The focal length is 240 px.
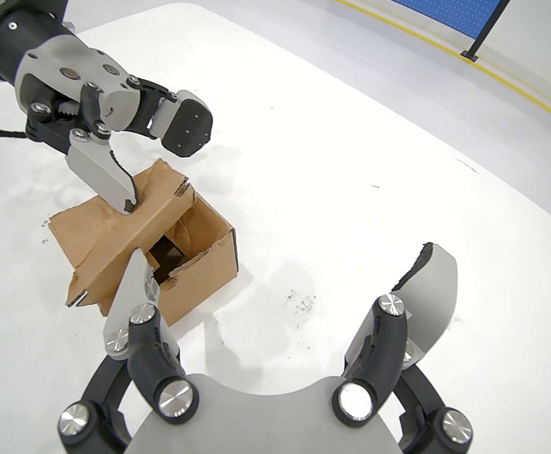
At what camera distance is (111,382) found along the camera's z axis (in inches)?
2.90

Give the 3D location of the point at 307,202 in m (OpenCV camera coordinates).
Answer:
(0.031, -0.023, 0.271)

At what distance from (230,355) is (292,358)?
0.165 ft

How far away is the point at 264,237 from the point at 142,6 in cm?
267.9

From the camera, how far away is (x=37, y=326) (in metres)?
0.19

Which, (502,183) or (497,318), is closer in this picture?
(497,318)

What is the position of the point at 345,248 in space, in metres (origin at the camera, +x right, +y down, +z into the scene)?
(0.068, 0.025, 0.247)

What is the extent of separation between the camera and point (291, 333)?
20.3 centimetres

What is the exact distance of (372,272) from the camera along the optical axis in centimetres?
23.6

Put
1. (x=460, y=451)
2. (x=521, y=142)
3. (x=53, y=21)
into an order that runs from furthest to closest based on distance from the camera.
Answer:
1. (x=521, y=142)
2. (x=53, y=21)
3. (x=460, y=451)

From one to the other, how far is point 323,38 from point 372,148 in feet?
6.50

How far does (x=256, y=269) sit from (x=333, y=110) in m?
0.26

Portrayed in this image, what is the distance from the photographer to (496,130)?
1467 mm

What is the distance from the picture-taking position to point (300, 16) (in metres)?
1.97

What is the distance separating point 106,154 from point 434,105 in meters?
1.90

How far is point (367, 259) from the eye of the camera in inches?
9.54

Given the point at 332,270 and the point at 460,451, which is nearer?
the point at 460,451

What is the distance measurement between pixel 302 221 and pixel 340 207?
4.9 centimetres

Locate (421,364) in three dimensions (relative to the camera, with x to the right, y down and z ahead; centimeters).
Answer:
(12.4, 11.9, 19.8)

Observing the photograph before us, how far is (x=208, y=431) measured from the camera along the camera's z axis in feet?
0.17

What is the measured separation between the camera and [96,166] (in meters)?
0.14

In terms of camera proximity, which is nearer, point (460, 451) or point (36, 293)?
point (460, 451)

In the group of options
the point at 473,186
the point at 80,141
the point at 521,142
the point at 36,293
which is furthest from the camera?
the point at 521,142
